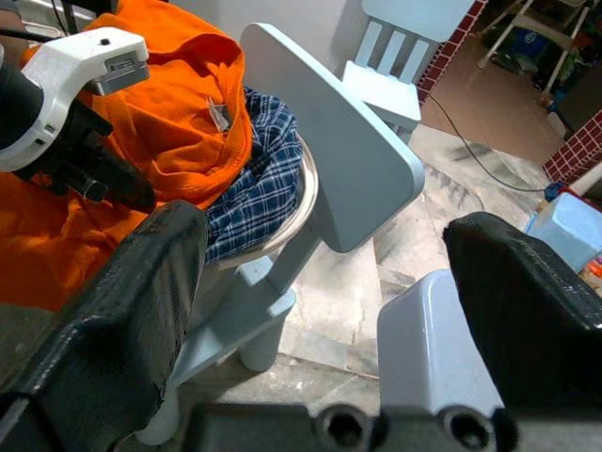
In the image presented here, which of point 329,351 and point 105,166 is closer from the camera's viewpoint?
point 105,166

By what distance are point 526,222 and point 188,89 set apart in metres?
1.603

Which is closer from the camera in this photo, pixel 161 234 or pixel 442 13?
pixel 161 234

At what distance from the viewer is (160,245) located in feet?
0.239

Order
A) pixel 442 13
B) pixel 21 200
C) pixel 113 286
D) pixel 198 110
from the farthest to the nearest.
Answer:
pixel 442 13 > pixel 198 110 > pixel 21 200 > pixel 113 286

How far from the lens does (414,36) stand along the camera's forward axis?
131.9 centimetres

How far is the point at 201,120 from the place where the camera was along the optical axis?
34.4 centimetres

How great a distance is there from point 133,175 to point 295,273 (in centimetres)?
40.8

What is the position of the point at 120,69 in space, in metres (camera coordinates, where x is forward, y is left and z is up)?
(0.246, 0.115, 0.099)

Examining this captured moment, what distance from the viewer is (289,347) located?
93.1 cm

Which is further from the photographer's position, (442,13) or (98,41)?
(442,13)

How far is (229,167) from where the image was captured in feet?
1.113

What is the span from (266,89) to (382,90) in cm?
87.4

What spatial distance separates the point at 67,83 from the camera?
221 mm

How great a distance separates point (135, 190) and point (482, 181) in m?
1.663

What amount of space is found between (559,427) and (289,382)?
2.950 feet

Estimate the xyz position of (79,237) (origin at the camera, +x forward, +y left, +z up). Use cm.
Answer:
(28.6, 16.5, -1.1)

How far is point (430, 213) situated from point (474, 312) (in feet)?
4.605

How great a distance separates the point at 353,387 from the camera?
0.916m

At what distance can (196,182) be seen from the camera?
0.324 meters

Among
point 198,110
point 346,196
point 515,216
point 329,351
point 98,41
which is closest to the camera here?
point 98,41

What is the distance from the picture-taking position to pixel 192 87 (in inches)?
13.93

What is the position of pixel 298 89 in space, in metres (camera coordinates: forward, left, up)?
(0.505, 0.002, 0.176)
